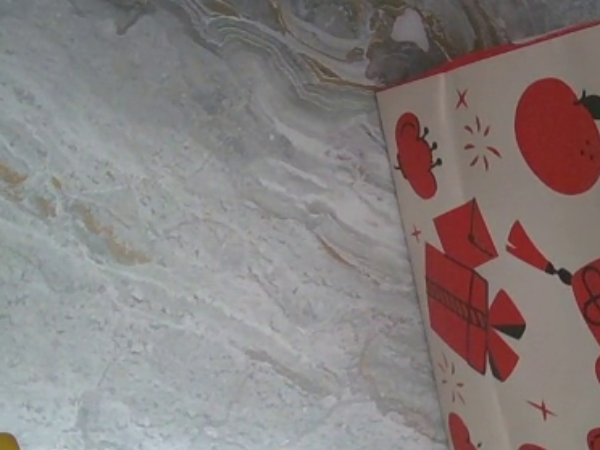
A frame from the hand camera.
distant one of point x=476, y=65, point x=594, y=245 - Point x=476, y=65.
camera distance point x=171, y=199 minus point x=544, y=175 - 2.0 in.
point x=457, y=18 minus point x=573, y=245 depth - 4.3 in.
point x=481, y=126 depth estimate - 9.1 in.
